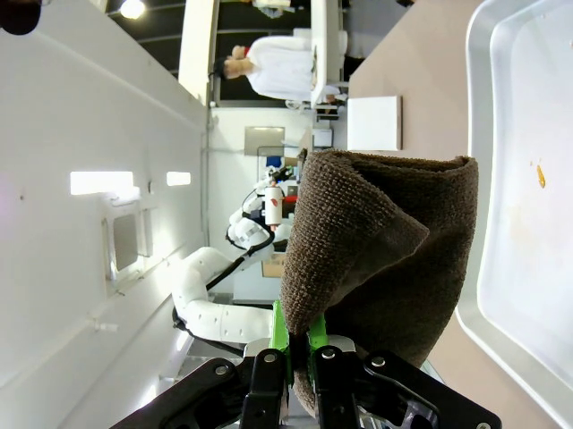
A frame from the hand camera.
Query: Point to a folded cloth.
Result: [385, 250]
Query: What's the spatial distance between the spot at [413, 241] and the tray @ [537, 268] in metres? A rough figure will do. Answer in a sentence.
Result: As the crow flies, the spot at [413, 241] to the tray @ [537, 268] is 0.2m.
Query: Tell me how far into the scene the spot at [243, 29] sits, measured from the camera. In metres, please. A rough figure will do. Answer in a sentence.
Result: The estimated depth of the spot at [243, 29] from the camera is 5.1m.
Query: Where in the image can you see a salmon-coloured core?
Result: I don't see the salmon-coloured core anywhere in the frame.
